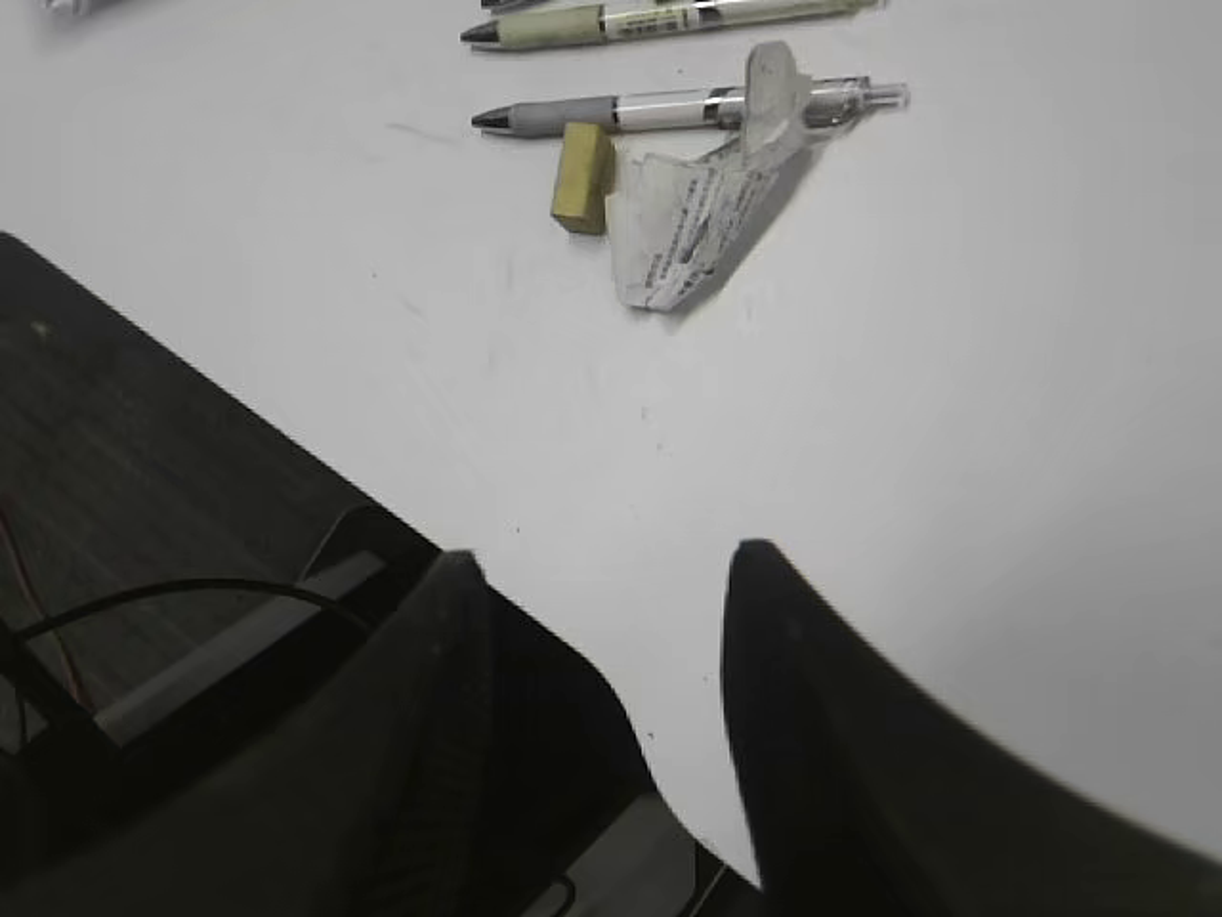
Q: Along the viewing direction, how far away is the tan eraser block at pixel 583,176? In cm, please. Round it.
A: roughly 30 centimetres
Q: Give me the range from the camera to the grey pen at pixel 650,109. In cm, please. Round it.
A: roughly 31 centimetres
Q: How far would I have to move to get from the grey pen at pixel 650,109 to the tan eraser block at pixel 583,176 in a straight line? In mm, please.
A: roughly 36 millimetres
